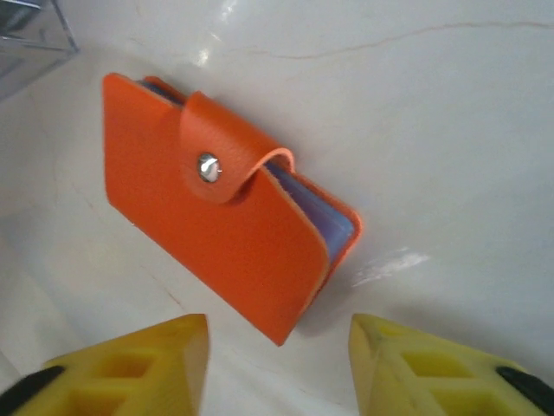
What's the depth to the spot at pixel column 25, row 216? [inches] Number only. 10.5
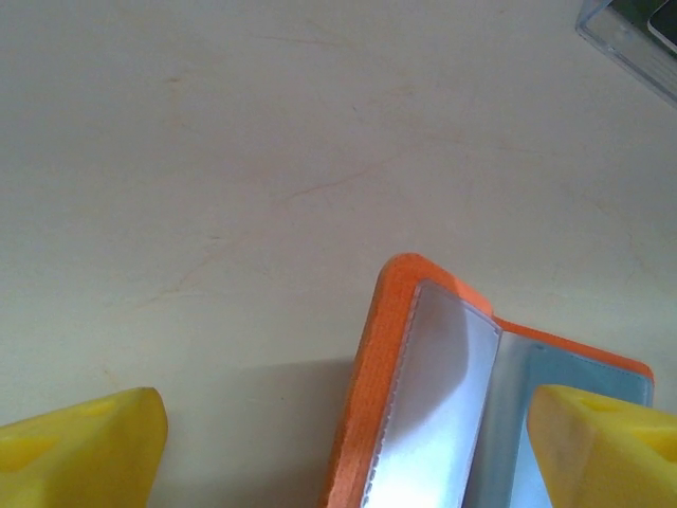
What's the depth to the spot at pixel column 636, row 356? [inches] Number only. 5.9
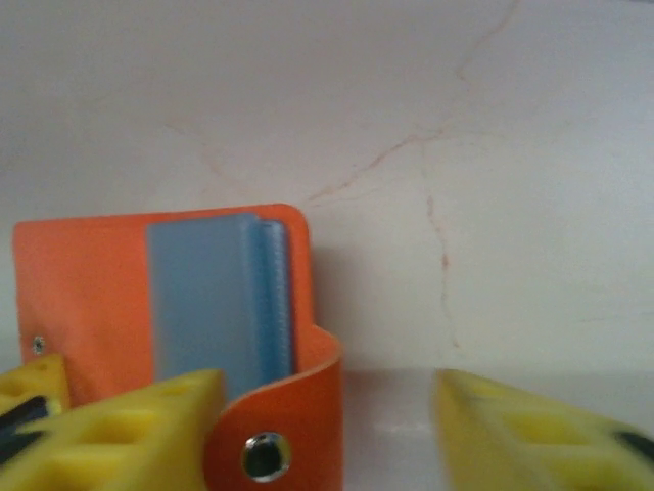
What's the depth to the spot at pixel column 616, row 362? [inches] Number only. 3.8
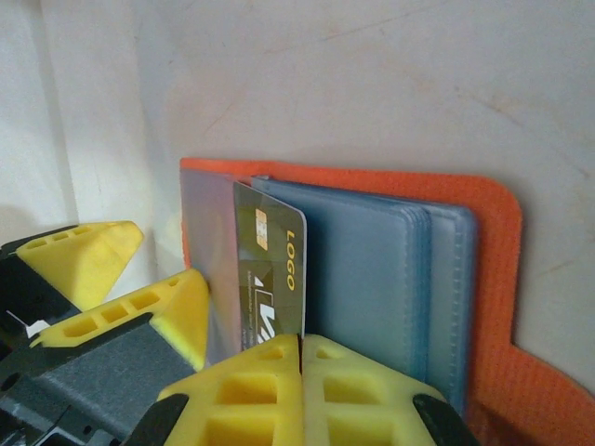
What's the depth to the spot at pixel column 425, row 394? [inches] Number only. 2.5
